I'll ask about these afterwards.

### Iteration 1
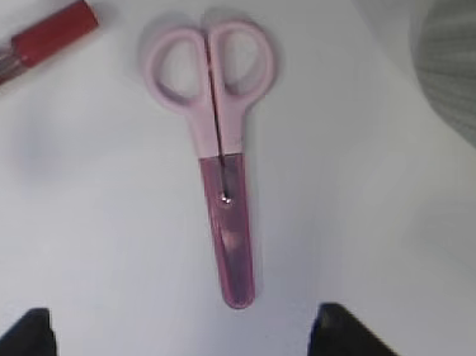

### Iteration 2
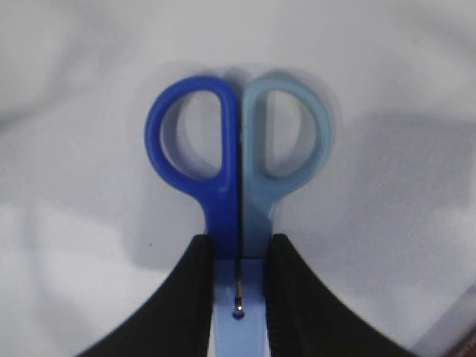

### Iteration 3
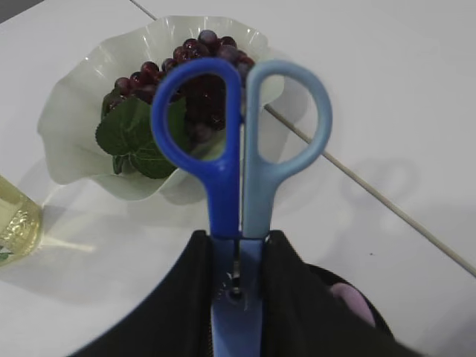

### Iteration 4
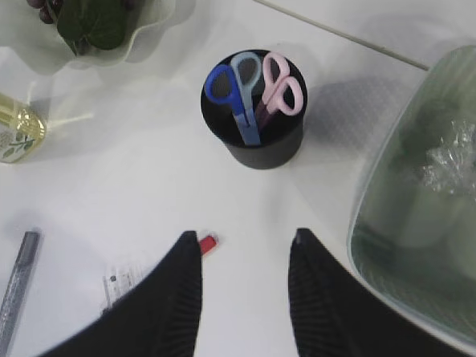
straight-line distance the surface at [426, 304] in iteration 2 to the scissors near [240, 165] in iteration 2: 7.7 centimetres

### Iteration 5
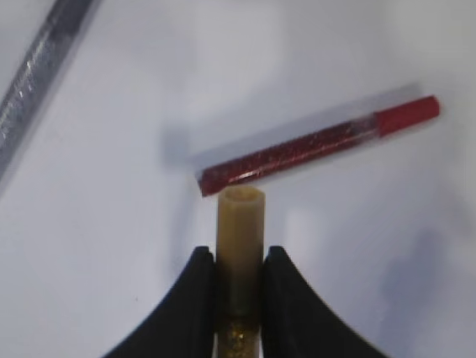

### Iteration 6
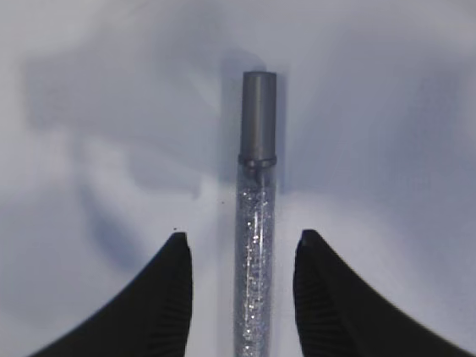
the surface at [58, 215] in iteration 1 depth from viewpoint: 25.7 centimetres
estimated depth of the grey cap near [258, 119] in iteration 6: 14.1 centimetres
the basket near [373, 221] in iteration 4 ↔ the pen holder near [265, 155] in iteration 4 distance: 12.7 centimetres
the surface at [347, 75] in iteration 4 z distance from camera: 39.5 centimetres
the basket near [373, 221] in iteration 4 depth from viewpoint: 36.7 centimetres
